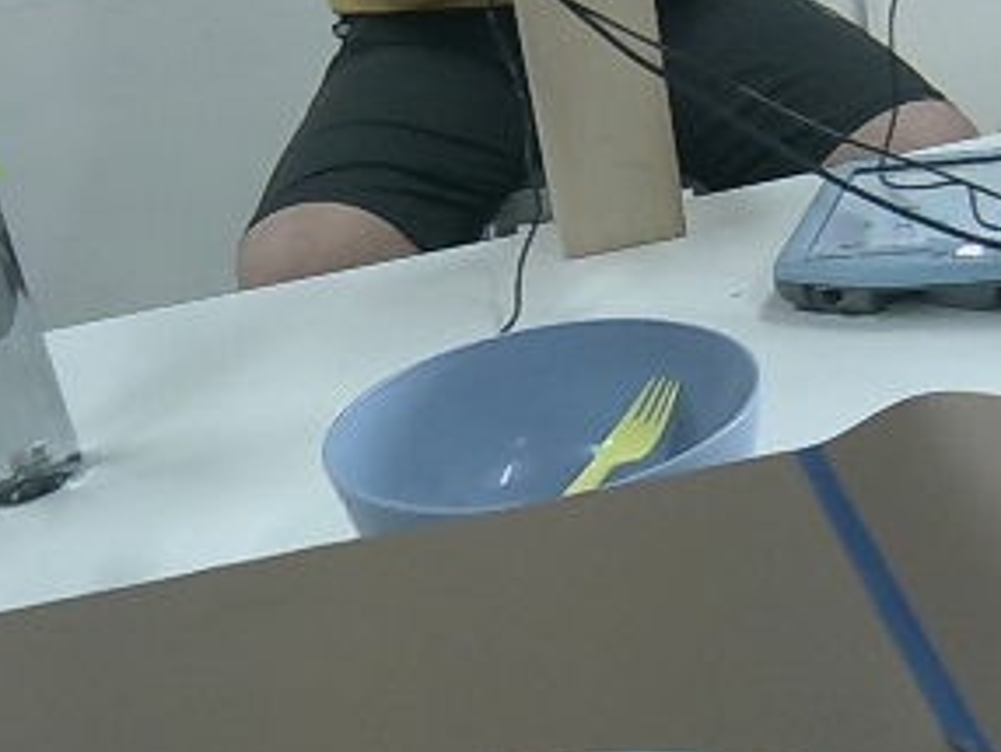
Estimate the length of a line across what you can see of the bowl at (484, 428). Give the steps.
Actual size ≈ 19.6 cm
Edges: (322, 459), (757, 368)
Apparent size = √((757 - 322)² + (459 - 368)²) = 444 px
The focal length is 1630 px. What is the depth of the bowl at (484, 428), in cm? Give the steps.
Depth = focal length × actual size / apparent size = 1630 × 19.6 / 444 = 72.0 cm
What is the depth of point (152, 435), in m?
1.037
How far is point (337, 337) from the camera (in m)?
1.139
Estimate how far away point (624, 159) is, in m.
1.167
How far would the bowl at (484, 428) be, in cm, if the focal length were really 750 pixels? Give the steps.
Depth = focal length × actual size / apparent size = 750 × 19.6 / 444 = 33.1 cm
